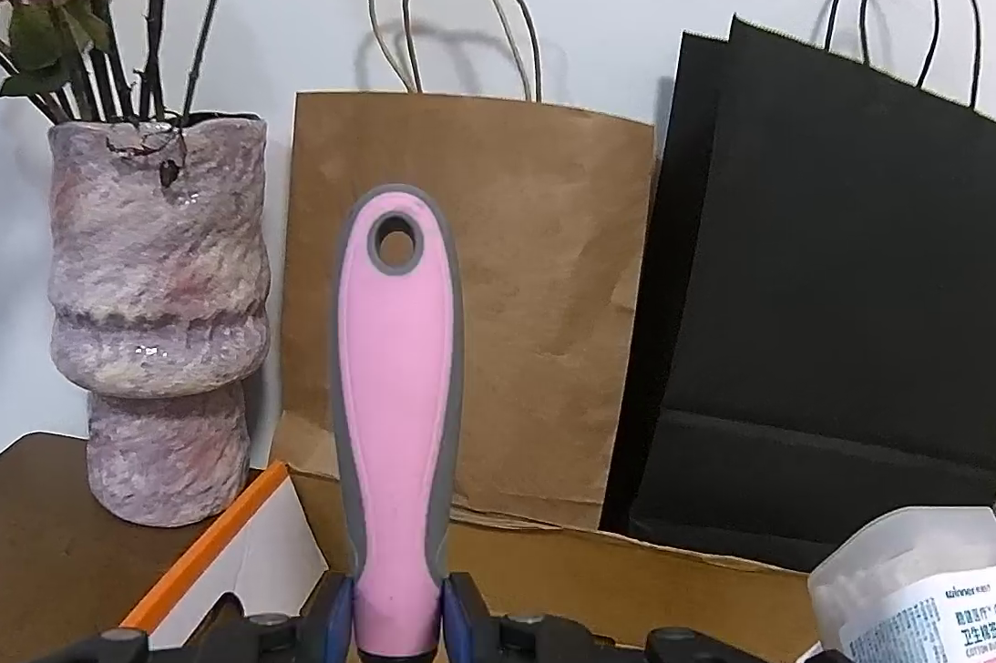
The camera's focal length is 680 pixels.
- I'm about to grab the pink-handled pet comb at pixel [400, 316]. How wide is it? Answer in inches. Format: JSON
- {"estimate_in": 1}
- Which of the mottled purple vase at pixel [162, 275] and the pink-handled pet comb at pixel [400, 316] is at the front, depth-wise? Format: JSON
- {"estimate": "pink-handled pet comb"}
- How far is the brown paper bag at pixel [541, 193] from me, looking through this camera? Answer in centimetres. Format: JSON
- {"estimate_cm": 33}
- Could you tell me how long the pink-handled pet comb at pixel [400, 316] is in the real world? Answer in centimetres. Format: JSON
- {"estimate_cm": 10}
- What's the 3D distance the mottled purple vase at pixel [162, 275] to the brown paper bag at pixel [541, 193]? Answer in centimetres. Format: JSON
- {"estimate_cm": 20}
